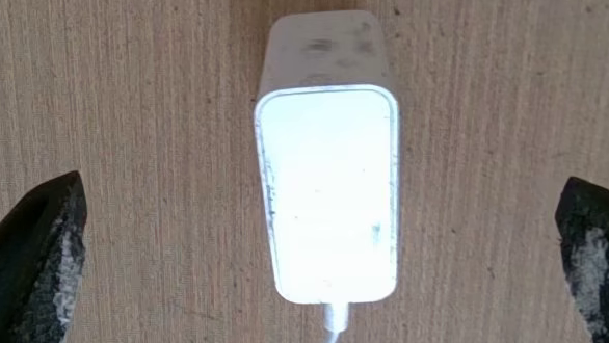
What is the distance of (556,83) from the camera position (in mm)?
189

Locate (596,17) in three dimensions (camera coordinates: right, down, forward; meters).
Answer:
(0.075, -0.040, 0.185)

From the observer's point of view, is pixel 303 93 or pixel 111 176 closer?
pixel 303 93

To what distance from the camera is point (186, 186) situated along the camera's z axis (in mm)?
196

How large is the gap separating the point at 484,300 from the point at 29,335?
0.150m

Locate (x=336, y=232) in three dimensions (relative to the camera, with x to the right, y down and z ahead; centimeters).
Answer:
(0.6, 1.2, 13.5)

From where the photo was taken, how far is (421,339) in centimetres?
20.7

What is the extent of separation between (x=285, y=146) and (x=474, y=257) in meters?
0.096

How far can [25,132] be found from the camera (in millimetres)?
193

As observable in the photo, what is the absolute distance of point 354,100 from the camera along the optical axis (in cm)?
12.3

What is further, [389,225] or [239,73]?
[239,73]

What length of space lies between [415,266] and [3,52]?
13.2cm

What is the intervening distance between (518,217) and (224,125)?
0.087m

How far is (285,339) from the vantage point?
20.8 cm

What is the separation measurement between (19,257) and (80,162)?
0.356ft

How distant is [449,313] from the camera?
0.205 metres

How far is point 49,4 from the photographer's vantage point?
18.5 centimetres

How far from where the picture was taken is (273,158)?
0.420 feet

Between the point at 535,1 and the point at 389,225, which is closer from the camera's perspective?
the point at 389,225

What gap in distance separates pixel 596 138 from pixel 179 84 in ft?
0.379

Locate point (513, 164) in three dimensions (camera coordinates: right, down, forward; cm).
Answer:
(5.8, -0.1, 19.4)
